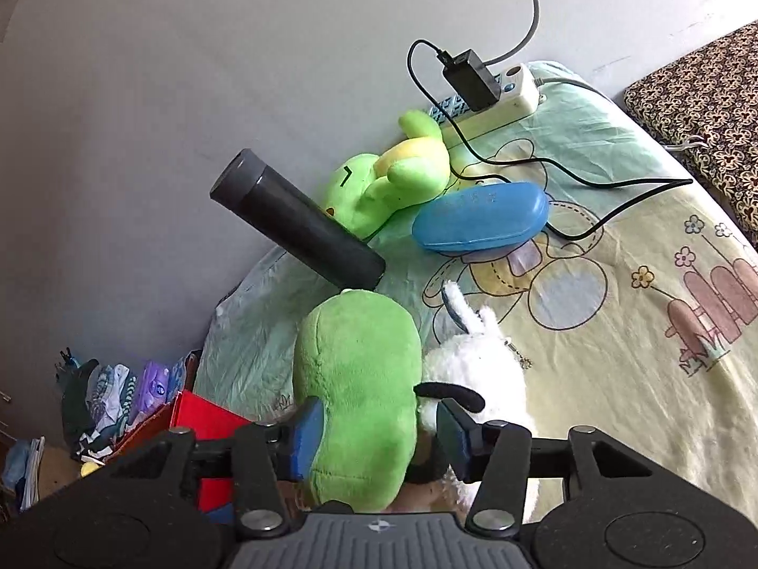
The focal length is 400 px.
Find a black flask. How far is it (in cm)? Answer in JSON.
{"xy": [301, 223], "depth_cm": 39.0}
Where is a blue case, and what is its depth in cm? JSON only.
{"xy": [480, 217], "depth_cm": 34.9}
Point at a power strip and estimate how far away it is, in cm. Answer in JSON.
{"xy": [506, 110], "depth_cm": 41.9}
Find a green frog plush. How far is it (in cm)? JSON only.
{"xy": [380, 180], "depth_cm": 43.2}
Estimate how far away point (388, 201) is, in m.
0.46
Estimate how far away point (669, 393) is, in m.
0.19
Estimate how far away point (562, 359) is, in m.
0.26
